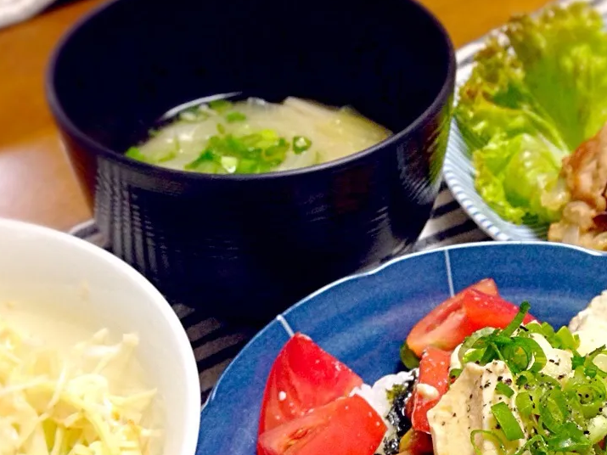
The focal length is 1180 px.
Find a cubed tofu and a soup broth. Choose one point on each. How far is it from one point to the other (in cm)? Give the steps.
Cubed tofu: pixel (467, 420), depth ≈ 28.7 cm
Soup broth: pixel (256, 136), depth ≈ 36.1 cm
Gap across the image ≈ 10.3 cm
Depth gap = 36.1 − 28.7 = 7.4 cm
Straight-line distance = √(gap across the image² + depth gap²) = √(10.3² + 7.4²) = 12.7 cm
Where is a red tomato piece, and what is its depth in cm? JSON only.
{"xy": [300, 389], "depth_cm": 31.2}
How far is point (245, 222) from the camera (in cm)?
30.0
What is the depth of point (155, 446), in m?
0.282
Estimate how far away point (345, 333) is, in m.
0.330
